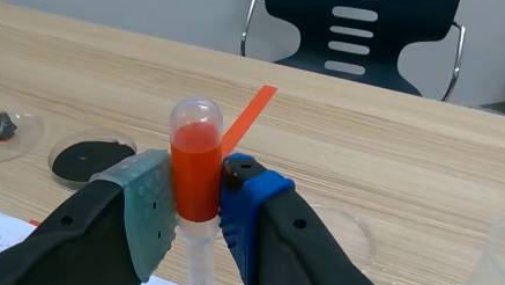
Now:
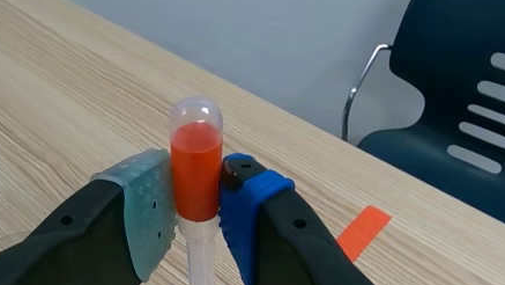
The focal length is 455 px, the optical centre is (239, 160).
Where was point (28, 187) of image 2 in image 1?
[60, 117]
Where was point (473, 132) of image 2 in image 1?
[339, 47]
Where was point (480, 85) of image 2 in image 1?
[333, 10]
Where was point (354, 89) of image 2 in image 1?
[244, 33]
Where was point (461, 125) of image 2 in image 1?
[330, 44]
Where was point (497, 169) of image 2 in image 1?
[362, 71]
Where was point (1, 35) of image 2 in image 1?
out of view
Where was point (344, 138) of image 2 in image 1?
hidden
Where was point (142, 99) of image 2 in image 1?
[104, 58]
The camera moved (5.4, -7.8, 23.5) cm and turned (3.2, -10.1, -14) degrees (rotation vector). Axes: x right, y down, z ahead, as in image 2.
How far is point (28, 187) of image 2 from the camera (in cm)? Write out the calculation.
In image 1: (60, 117)
Lens distortion: small
Without the rotation = (60, 117) rotated by (-3.2, 10.1, 14) degrees = (159, 114)
Disparity in x = 159 - 28 = 131 px
Pixels from centre = 159 - 239 = -80 px
Depth = (focal length * move right - pixels from centre * move ahead) / disparity = (455 * 5.4 - (-80) * 23.5) / 131 = (2457 - (-1880)) / 131 = 4337 / 131 = 33.1 cm
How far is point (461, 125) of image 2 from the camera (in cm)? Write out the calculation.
In image 1: (330, 44)
Lens distortion: small
Without the rotation = (330, 44) rotated by (-3.2, 10.1, 14) degrees = (439, 101)
Disparity in y = 101 - 125 = -24 px
Pixels from centre = 101 - 160 = -59 px
Depth = (focal length * move down - pixels from centre * move ahead) / disparity = (455 * (-7.8) - (-59) * 23.5) / (-24) = (-3549 - (-1386.5)) / (-24) = -2162.5 / (-24) = 90.1 cm
